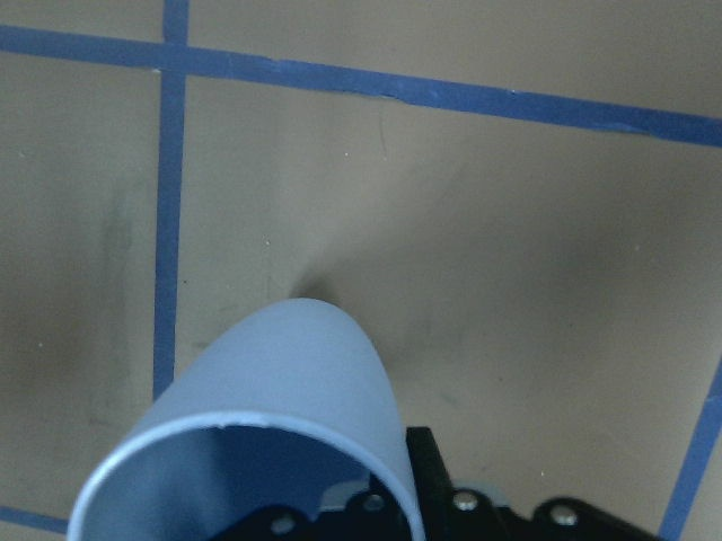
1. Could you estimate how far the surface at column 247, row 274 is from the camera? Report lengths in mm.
The camera is 223 mm from the surface at column 247, row 274.
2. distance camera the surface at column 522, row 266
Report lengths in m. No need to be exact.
Looks like 0.21 m.
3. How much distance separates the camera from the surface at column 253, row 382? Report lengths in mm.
The surface at column 253, row 382 sits about 122 mm away.
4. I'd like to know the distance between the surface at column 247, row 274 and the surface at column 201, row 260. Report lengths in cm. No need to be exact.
Around 2 cm, point to point.
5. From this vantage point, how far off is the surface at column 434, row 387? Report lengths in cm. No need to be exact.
Its depth is about 23 cm.
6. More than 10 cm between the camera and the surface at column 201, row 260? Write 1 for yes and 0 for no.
1
